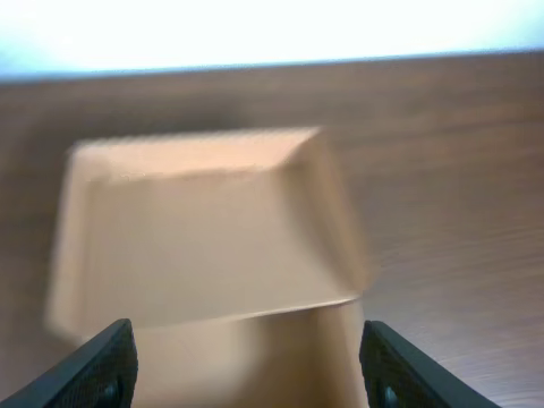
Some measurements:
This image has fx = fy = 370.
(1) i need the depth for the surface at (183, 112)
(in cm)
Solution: approximately 39.4 centimeters
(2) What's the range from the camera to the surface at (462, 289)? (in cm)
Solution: approximately 40.1 centimeters
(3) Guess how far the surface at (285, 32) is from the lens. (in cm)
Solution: approximately 39.2 centimeters
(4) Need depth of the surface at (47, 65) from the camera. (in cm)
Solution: approximately 36.5 centimeters
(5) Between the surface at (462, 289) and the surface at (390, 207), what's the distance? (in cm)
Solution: approximately 11.4 centimeters
